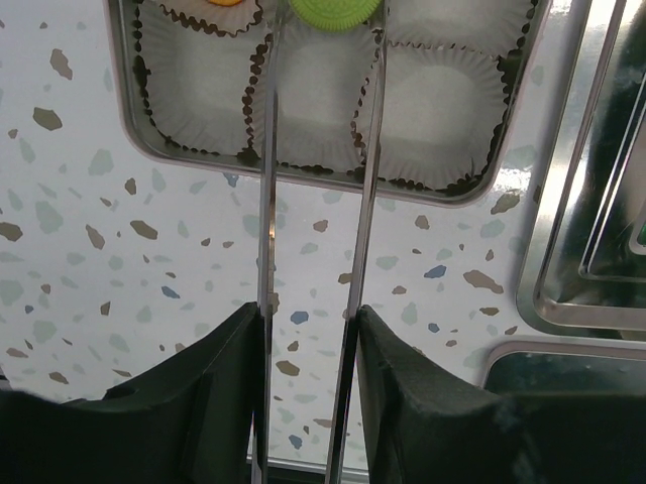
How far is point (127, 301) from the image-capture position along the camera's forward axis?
32.1 centimetres

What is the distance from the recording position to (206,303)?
31.1 cm

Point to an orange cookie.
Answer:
(224, 2)

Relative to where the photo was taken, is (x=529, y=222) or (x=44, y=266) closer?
(x=529, y=222)

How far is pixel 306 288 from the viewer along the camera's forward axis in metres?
0.293

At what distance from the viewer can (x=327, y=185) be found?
202 millimetres

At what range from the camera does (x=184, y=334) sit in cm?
33.1

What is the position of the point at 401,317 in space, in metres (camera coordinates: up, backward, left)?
(-0.054, -0.295, -0.054)

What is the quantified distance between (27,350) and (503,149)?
17.04 inches

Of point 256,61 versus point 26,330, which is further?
point 26,330

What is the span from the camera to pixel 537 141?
0.735 ft

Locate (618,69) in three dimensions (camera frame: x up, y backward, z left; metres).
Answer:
(0.091, -0.202, -0.150)

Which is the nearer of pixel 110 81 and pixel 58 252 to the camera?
pixel 110 81

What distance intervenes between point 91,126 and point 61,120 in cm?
2.0

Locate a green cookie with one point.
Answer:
(336, 10)

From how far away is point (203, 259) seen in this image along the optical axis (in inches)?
11.49

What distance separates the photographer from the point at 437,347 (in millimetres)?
305

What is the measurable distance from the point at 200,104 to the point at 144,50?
4.1cm

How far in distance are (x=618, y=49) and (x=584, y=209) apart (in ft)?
0.289
